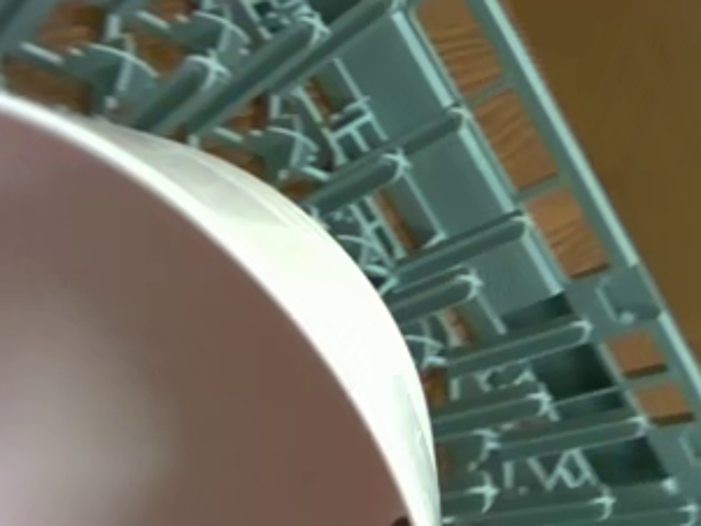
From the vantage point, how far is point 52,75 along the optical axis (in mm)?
274

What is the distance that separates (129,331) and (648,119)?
47.1cm

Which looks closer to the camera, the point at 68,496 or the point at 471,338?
the point at 68,496

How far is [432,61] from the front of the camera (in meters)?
0.344

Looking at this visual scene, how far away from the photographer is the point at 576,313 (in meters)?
0.362

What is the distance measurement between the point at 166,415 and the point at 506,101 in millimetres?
250

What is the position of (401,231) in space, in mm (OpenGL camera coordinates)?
(26, 15, -369)

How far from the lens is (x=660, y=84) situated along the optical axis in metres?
0.508

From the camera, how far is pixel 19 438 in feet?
0.476

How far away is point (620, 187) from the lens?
1.808 feet

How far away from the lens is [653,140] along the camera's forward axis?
20.65 inches

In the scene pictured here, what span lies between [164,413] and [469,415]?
0.718 feet

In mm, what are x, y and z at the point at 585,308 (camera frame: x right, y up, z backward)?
(115, -22, -358)

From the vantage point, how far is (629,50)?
512mm

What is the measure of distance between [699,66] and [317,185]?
309mm

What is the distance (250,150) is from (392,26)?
0.290ft

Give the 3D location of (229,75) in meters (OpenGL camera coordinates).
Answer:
(-0.041, 0.065, -0.272)

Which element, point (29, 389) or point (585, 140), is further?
point (585, 140)

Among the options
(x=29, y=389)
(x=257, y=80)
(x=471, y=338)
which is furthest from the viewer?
(x=471, y=338)

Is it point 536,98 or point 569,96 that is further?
point 569,96

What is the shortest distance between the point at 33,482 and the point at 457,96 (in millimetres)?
253

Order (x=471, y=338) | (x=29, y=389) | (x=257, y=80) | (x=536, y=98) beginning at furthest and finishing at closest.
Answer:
(x=471, y=338)
(x=536, y=98)
(x=257, y=80)
(x=29, y=389)

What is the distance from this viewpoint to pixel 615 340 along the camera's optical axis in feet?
1.195
